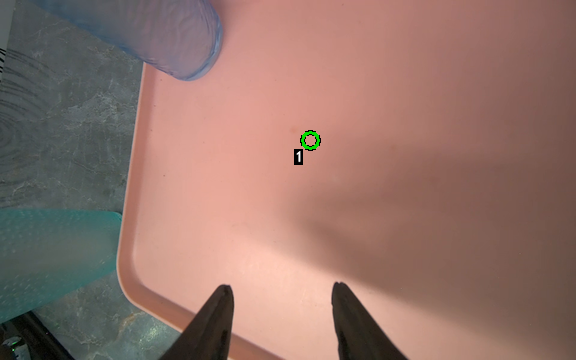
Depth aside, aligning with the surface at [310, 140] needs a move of one inch right and two inches up.
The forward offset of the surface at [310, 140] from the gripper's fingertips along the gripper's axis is three inches.
